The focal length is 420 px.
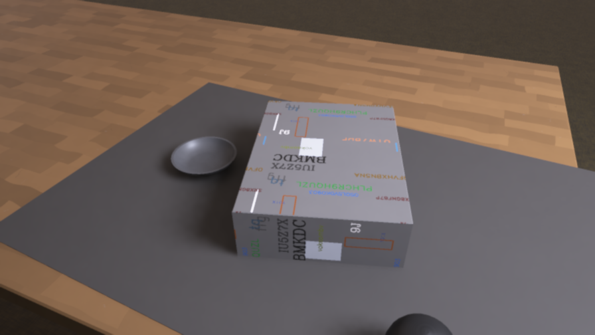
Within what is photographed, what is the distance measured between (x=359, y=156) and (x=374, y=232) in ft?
0.338

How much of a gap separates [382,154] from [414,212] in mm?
80

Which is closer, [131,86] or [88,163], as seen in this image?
[88,163]

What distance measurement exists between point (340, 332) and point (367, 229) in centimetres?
9.4

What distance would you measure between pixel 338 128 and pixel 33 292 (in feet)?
1.194

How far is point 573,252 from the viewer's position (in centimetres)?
43.3

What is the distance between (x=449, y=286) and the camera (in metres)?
0.400

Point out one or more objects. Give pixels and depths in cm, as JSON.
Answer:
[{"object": "box", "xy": [325, 187], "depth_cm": 42.2}, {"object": "bowl", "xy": [204, 155], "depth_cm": 56.8}]

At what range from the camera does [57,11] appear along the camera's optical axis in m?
1.108

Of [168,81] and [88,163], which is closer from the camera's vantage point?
[88,163]

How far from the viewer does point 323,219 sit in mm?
388

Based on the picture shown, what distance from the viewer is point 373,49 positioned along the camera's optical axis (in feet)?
2.902

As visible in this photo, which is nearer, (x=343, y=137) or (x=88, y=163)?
(x=343, y=137)

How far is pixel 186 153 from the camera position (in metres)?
0.564

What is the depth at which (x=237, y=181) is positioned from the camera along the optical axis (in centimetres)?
53.0

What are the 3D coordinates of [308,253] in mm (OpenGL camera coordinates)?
(11, -86, -418)

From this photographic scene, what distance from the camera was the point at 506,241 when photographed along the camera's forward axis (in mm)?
446

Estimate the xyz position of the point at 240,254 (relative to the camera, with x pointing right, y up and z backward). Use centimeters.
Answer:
(-5.9, -8.9, -42.9)
